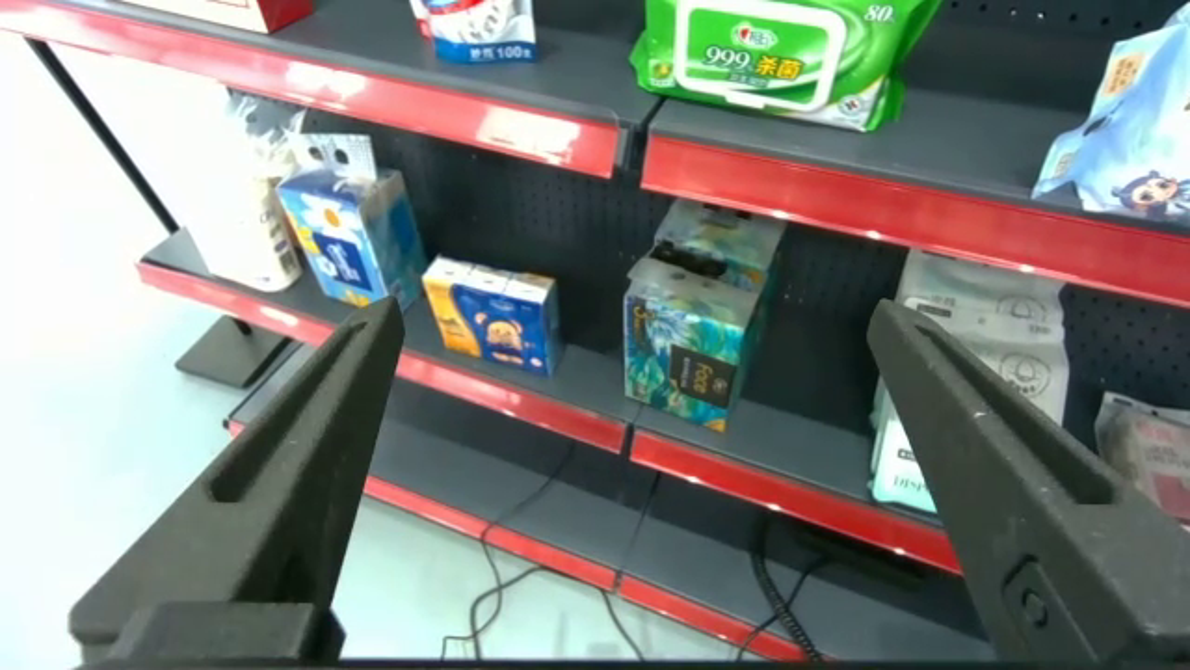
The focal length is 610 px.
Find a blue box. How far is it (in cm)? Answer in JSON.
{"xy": [354, 222], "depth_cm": 73.2}
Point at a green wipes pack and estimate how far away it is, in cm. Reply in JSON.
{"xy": [794, 58], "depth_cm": 41.7}
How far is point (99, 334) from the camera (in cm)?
145.6
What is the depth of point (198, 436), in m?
1.29
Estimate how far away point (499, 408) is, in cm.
78.3
